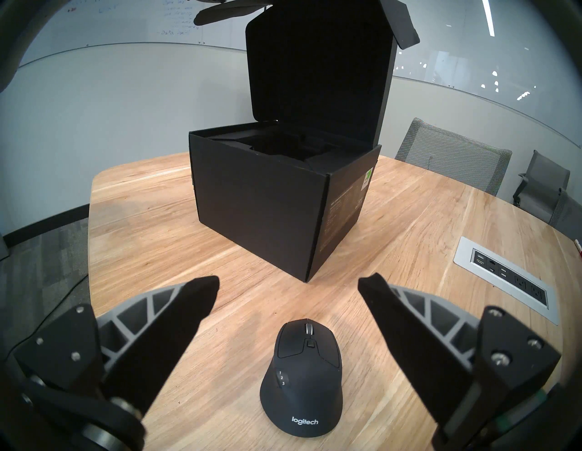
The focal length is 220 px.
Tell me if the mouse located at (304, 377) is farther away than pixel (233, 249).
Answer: No
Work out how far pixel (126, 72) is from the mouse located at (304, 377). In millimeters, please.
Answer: My estimate is 1992 mm.
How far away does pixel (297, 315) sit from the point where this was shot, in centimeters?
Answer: 25.1 cm.
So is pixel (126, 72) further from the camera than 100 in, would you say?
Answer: No
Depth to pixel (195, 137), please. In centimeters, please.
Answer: Approximately 29.4 cm.
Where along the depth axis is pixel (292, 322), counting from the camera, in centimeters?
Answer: Looks like 22.3 cm.
